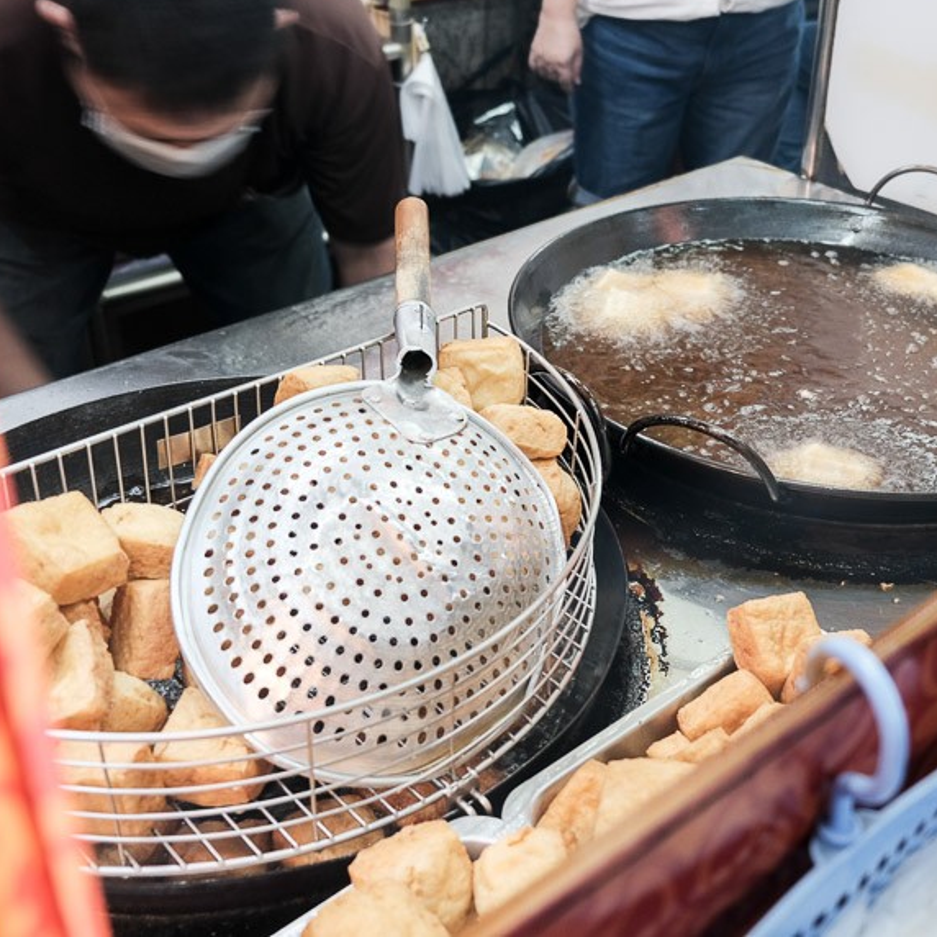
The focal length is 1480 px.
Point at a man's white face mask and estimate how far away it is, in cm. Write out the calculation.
Location: (171, 153)
Endpoints: (81, 122), (243, 151)
Span in pixels = √((243 − 81)² + (151 − 122)²) = 165 px
Real span ≈ 15.8 cm
Depth = focal length × real span / span in pixels = 1480 × 15.8 / 165 = 141.7 cm
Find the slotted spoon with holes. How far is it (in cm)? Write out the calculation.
Location: (369, 567)
Endpoints: (333, 778), (423, 205)
Span in pixels = √((423 − 333)² + (778 − 205)²) = 580 px
Real span ≈ 36.8 cm
Depth = focal length × real span / span in pixels = 1480 × 36.8 / 580 = 93.9 cm
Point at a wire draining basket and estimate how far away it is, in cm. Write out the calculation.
Location: (287, 770)
Endpoints: (97, 860), (574, 392)
Span in pixels = √((574 − 97)² + (860 − 392)²) = 668 px
Real span ≈ 41.1 cm
Depth = focal length × real span / span in pixels = 1480 × 41.1 / 668 = 91.1 cm
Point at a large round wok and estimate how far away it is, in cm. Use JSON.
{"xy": [831, 510], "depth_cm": 114.3}
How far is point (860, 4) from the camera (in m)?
1.875
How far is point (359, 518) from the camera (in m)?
0.947
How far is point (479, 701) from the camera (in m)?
0.940
